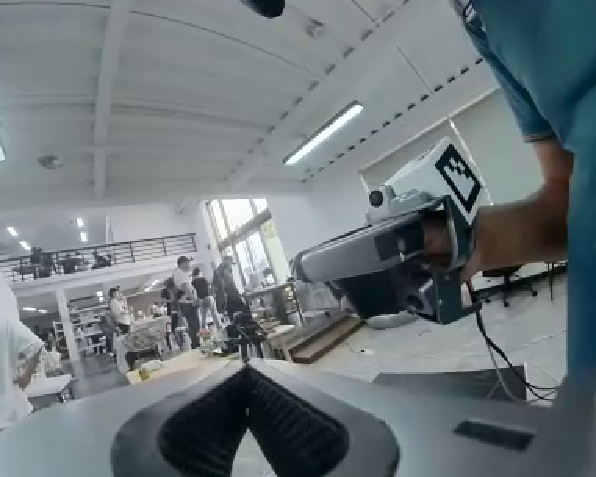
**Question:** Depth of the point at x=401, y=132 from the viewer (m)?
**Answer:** Approx. 3.68 metres.

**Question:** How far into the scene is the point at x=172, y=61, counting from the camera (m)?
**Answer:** Approx. 1.30 metres.

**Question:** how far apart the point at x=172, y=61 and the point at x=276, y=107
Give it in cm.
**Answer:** Approx. 122 centimetres.

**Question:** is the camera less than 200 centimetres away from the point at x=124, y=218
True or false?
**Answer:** False.

